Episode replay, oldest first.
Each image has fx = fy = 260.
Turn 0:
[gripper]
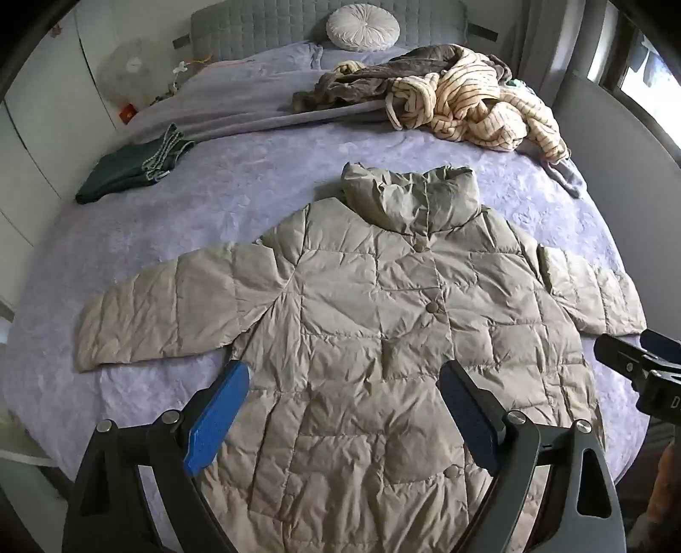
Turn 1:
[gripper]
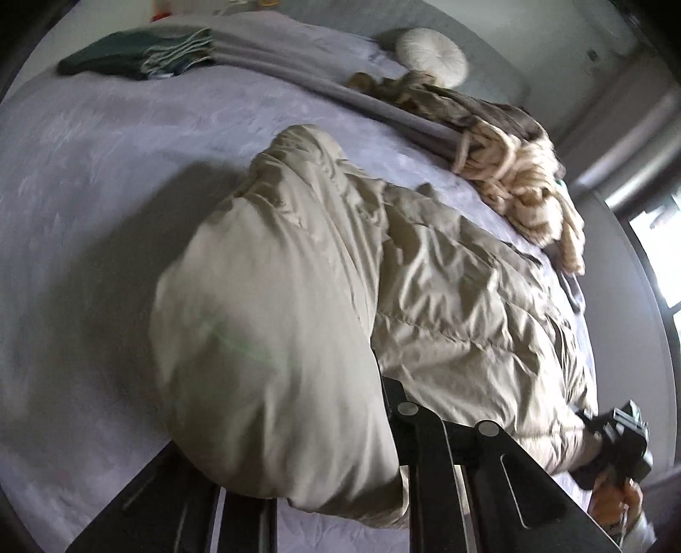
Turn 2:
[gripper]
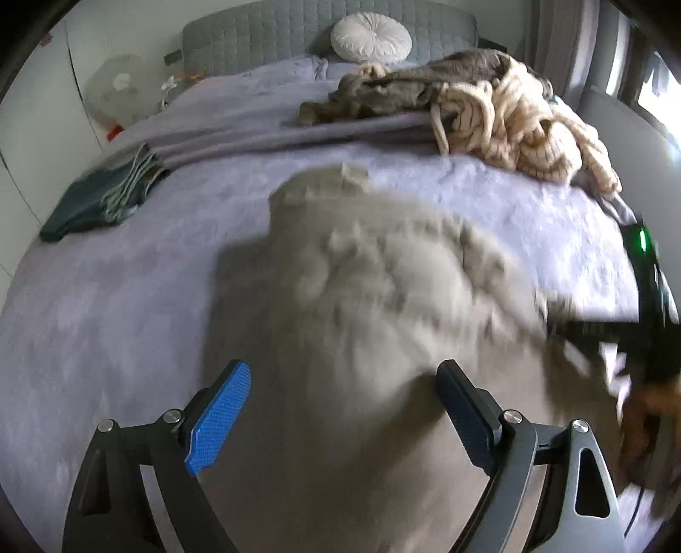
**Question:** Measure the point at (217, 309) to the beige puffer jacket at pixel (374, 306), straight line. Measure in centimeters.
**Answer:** 18.1 centimeters.

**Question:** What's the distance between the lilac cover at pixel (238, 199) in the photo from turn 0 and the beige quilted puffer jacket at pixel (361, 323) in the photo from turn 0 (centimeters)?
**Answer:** 32.7 centimeters.

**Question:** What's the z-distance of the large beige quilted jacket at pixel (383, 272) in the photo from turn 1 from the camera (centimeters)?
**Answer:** 17.9 centimeters.

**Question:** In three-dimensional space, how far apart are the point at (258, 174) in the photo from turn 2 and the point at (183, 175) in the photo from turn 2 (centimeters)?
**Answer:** 17.9 centimeters.

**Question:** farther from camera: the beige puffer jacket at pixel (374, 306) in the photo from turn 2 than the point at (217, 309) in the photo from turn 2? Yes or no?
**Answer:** No.

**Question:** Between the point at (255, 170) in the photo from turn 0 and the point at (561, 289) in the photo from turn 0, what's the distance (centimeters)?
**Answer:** 62.3 centimeters.

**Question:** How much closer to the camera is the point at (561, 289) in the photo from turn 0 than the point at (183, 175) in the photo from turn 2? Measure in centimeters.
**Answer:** 8.5 centimeters.

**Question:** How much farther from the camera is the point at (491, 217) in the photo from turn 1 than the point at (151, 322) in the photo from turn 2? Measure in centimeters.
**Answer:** 26.1 centimeters.

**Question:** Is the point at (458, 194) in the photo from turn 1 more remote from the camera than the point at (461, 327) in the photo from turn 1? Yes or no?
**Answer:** Yes.

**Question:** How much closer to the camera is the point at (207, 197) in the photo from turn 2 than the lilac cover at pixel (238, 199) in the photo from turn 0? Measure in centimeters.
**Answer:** 8.6 centimeters.

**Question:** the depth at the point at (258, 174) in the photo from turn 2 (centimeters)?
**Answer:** 39.1 centimeters.

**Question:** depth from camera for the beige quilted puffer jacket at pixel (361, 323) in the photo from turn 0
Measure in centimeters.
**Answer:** 32.3 centimeters.

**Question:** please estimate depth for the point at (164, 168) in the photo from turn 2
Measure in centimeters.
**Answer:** 42.0 centimeters.

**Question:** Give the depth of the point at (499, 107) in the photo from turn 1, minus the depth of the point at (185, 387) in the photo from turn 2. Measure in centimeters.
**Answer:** 22.5 centimeters.

